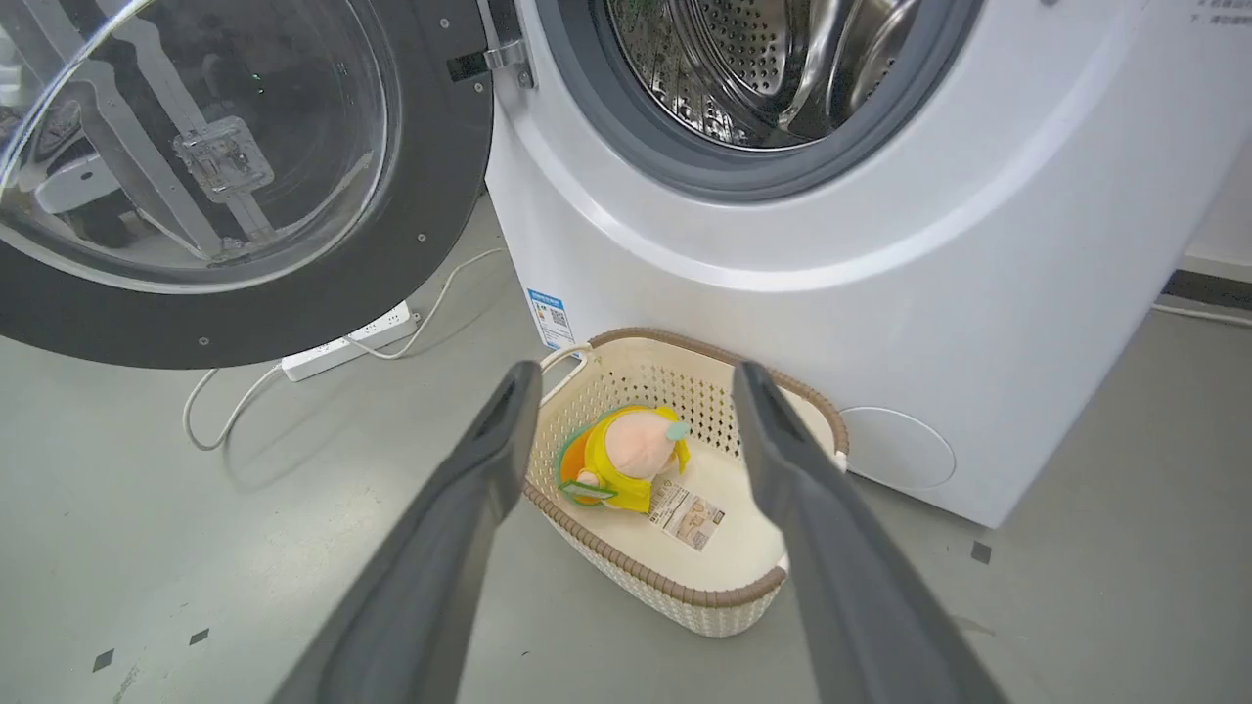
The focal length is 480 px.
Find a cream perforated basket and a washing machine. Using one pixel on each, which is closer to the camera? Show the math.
Cream perforated basket: at (667, 377), depth ~ 57.3 cm
Washing machine: at (875, 189), depth ~ 34.3 cm
Depths: 34.3 < 57.3
Closer: washing machine
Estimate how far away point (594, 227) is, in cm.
52.0
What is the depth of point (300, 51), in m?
0.357
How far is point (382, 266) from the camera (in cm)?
47.5
